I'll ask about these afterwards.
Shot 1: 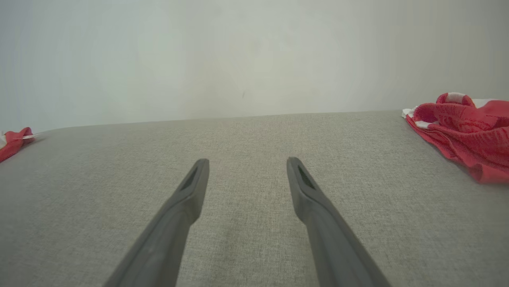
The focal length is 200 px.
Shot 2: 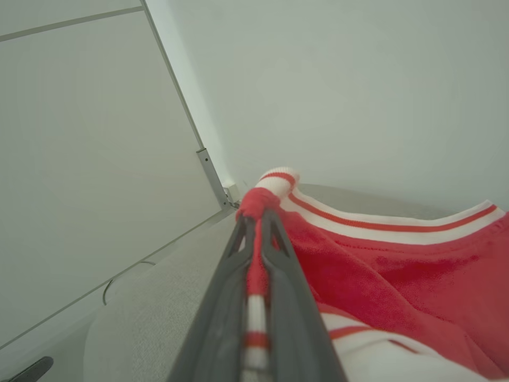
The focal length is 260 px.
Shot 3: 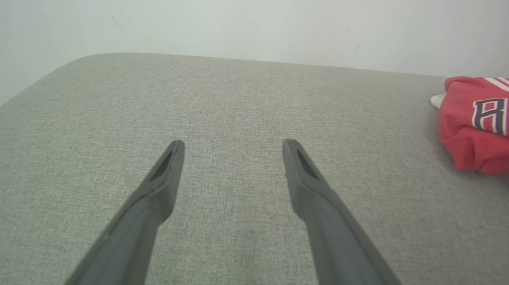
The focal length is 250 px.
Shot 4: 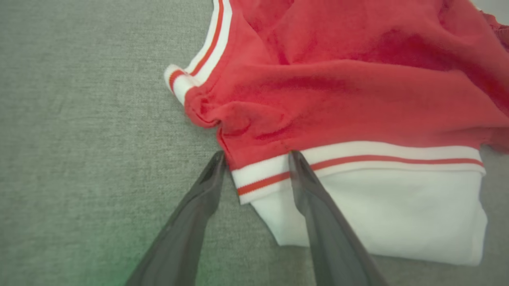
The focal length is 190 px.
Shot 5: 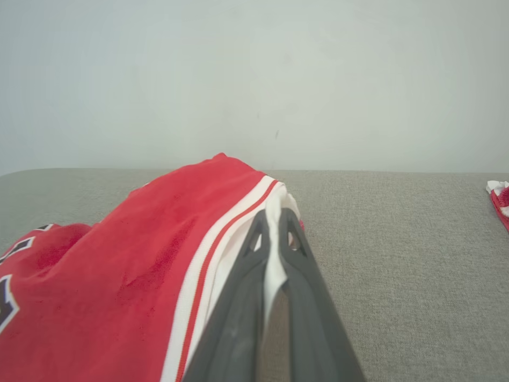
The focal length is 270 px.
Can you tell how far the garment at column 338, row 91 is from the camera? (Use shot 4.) About 11.2 centimeters.
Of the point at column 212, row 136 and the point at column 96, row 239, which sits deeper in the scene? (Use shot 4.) I think the point at column 212, row 136.
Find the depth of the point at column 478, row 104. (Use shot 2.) Maybe 38.6 centimeters.
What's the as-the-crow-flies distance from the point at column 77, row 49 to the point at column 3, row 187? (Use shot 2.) 47.7 centimeters or so.
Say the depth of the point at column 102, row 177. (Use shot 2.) It's about 92.2 centimeters away.
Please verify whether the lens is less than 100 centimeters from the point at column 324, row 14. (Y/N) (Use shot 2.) Y.
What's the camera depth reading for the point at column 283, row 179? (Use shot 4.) 10.0 centimeters from the camera.
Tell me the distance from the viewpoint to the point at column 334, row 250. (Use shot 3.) I'd say 6.7 centimeters.
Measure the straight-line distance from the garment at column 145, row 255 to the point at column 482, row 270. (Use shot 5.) Looks like 24.6 centimeters.
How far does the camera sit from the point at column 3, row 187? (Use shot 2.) Close to 76.5 centimeters.
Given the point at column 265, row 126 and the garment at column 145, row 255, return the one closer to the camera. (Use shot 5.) The garment at column 145, row 255 is in front.
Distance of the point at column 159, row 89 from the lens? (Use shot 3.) Looks like 31.1 centimeters.
